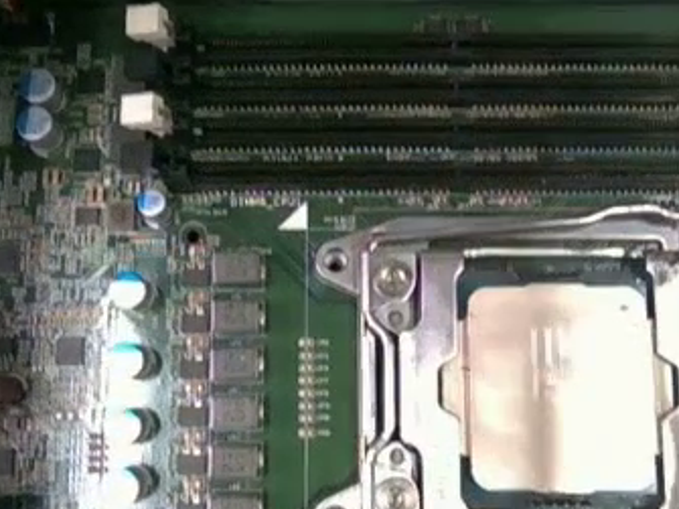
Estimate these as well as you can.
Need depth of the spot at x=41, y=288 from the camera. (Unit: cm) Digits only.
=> 18.2
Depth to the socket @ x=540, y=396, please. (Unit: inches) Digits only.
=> 6.7
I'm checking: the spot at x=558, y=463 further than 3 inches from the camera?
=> yes
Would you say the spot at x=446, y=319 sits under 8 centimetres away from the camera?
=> no
